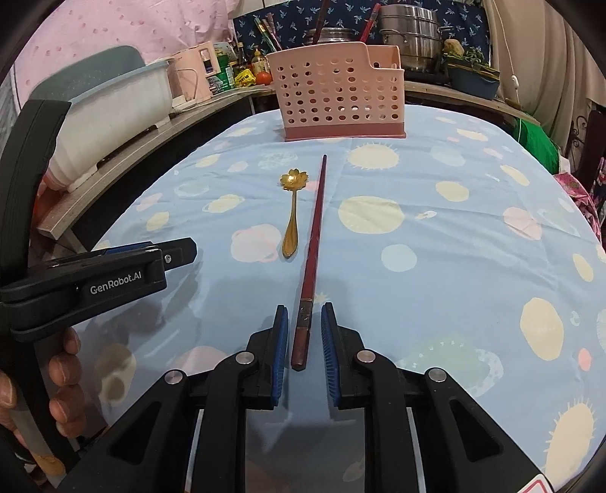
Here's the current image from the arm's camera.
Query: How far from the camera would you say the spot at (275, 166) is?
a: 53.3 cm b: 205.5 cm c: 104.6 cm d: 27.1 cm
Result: d
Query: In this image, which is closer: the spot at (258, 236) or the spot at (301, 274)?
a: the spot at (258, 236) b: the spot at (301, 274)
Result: b
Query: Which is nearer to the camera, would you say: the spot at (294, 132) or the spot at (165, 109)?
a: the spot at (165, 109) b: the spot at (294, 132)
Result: b
